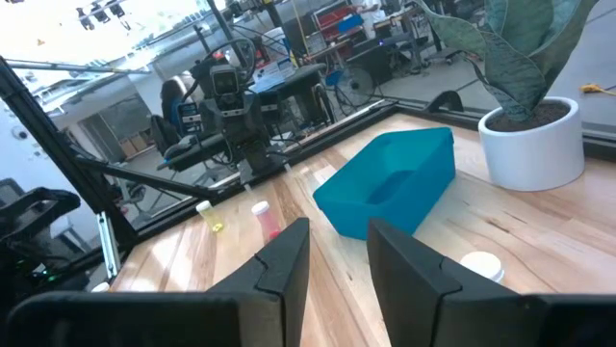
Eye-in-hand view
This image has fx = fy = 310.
Is the white cap at pixel (x=479, y=261) more than 0.08 meters distant from the gripper fingertips along a straight line?
[a] No
[b] Yes
Answer: [b] Yes
Which direction in the image, down or up, should the teal basket at pixel (x=390, y=183) be moved toward the white cap at pixel (x=479, y=261)?
[a] up
[b] down
Answer: [b] down
Are the jaws located left of the teal basket at pixel (x=390, y=183) in this frame?
[a] No
[b] Yes
Answer: [b] Yes
Measured from the camera, is the teal basket at pixel (x=390, y=183) farther or closer than the white cap at pixel (x=479, y=261)?
[a] closer
[b] farther
Answer: [b] farther
